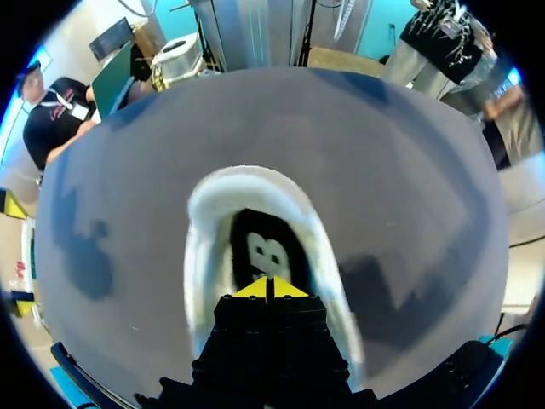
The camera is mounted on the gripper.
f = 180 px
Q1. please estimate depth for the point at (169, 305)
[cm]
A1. about 16 centimeters

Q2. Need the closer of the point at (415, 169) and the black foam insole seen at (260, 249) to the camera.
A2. the black foam insole seen at (260, 249)

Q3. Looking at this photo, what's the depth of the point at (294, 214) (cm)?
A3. about 7 centimeters

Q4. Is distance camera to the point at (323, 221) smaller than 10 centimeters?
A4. nope

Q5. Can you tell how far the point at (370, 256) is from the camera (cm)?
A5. about 17 centimeters

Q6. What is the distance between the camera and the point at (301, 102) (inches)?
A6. about 9 inches

